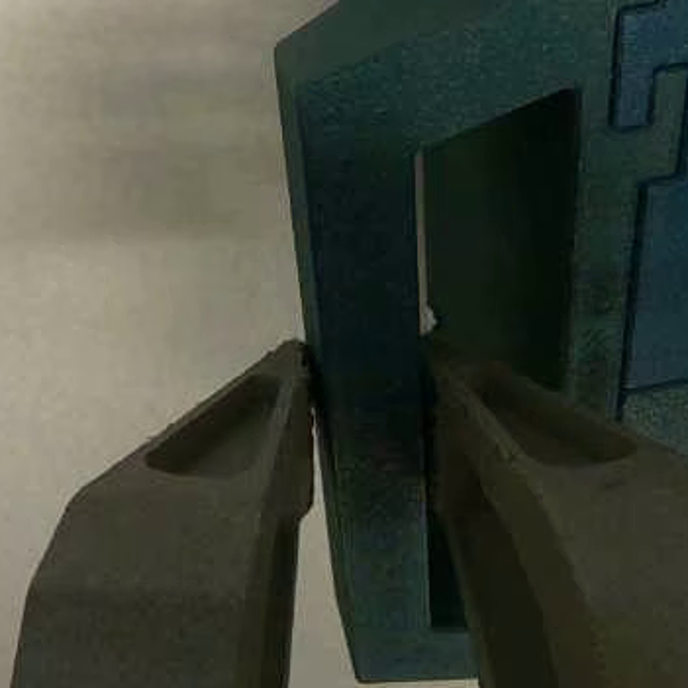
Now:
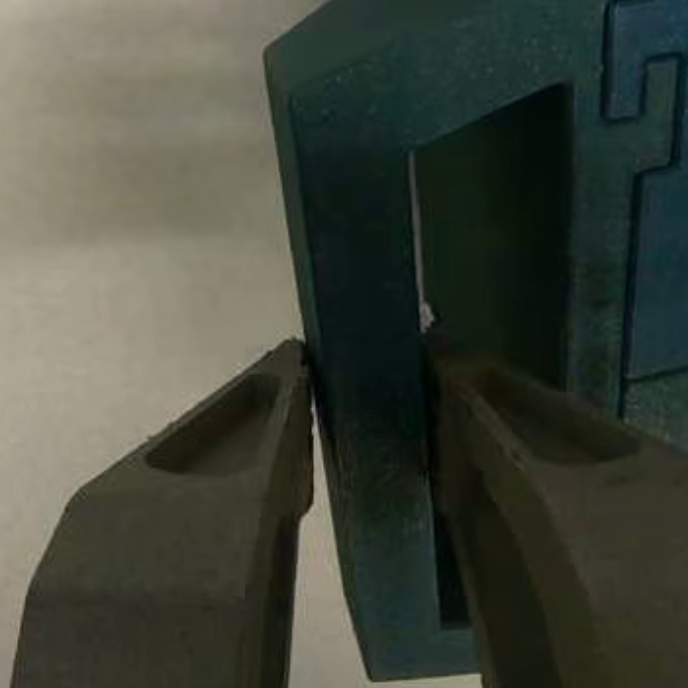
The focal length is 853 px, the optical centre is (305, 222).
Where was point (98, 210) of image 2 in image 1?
[106, 209]
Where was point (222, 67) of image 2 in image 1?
[231, 66]
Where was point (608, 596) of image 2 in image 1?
on the gripper
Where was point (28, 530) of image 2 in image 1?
[30, 526]
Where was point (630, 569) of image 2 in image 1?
on the gripper
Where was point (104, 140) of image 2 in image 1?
[113, 139]
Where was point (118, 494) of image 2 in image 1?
on the gripper
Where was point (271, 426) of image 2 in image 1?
on the gripper
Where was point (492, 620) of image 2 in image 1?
on the gripper
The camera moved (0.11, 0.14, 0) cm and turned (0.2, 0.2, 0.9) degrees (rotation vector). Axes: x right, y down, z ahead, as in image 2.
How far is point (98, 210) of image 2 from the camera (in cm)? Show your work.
Match in image 1: (106, 209)
Lens distortion: small
Corrected for the turn = (106, 209) rotated by (-0.2, -0.2, -0.9) degrees = (103, 215)
Shift in x = 103 - 98 = 5 px, too small to triangulate
Depth by eye ≈ 20.1 cm
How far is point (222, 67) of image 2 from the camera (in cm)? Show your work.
Match in image 1: (231, 66)
Lens distortion: small
Corrected for the turn = (231, 66) rotated by (-0.2, -0.2, -0.9) degrees = (226, 70)
Shift in x = 226 - 222 = 4 px, too small to triangulate
Depth by eye ≈ 19.0 cm
